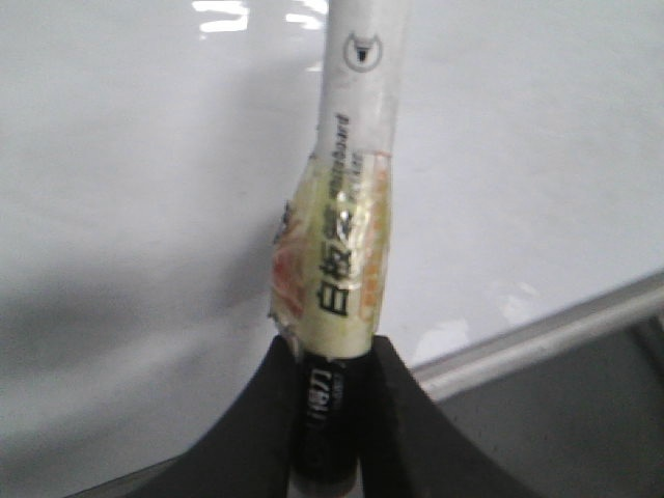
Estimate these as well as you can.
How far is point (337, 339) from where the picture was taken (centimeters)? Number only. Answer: 10.0
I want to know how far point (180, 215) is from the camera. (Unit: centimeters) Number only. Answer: 15.1
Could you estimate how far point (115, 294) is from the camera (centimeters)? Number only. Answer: 15.5
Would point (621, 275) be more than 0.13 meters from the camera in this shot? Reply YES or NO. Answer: YES
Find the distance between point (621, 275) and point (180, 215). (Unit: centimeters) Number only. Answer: 18.4
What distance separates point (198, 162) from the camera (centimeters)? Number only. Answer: 14.6
